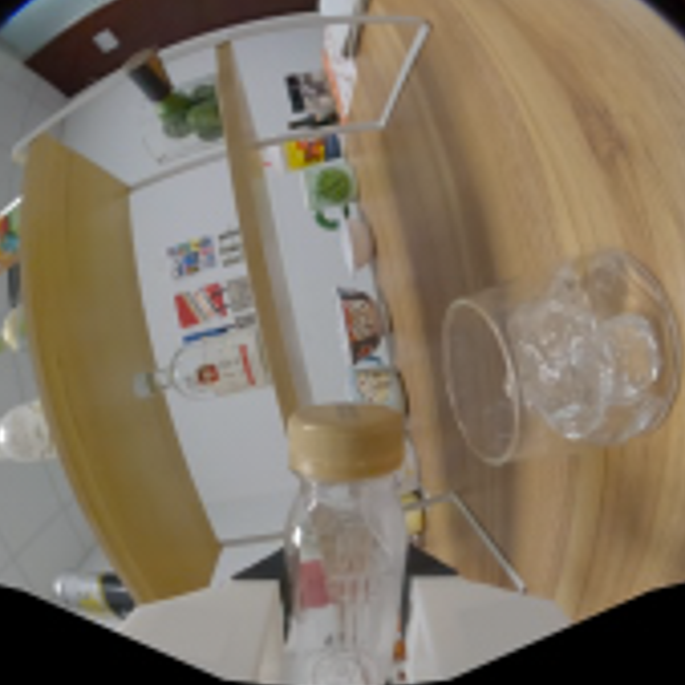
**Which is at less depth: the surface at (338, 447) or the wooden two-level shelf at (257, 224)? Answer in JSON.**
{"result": "surface at (338, 447)"}

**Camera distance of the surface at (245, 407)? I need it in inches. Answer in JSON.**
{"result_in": 80.8}

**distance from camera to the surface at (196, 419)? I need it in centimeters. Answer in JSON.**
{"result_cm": 203.7}

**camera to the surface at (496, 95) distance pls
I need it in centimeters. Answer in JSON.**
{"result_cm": 15.5}

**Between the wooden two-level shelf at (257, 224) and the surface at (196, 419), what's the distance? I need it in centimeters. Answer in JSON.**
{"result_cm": 211.5}

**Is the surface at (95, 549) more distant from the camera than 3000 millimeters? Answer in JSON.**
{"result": false}

